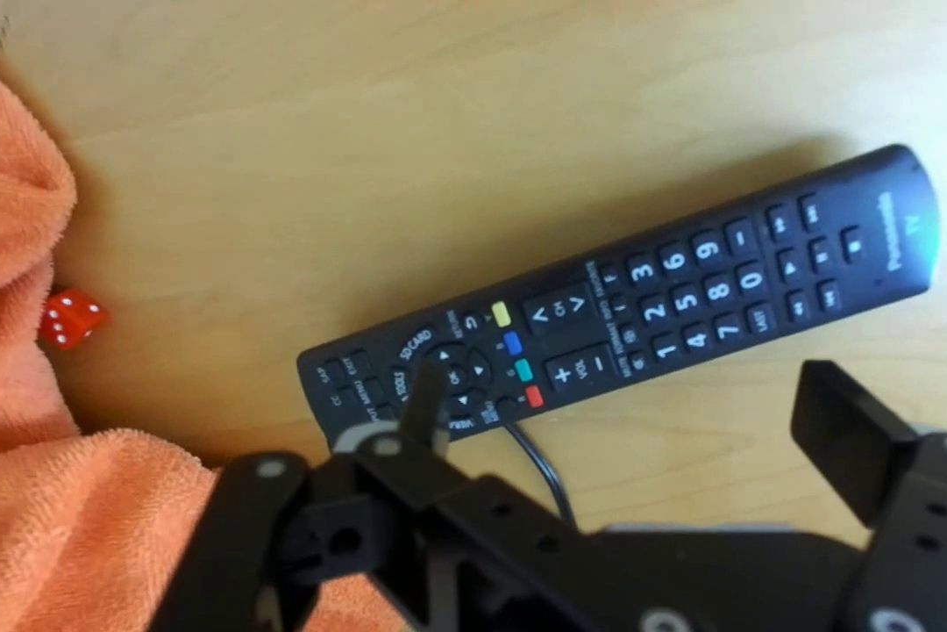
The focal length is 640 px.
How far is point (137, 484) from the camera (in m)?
0.229
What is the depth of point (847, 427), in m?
0.135
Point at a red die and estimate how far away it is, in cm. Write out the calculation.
Position in the image: (71, 318)
Opposite edges: (48, 342), (87, 296)
Span in the image = √((87 - 48)² + (342 - 296)²) = 60 px
True span ≈ 2.2 cm
Depth = focal length × true span / span in the image = 640 × 2.2 / 60 = 23.5 cm
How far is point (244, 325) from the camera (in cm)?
25.3
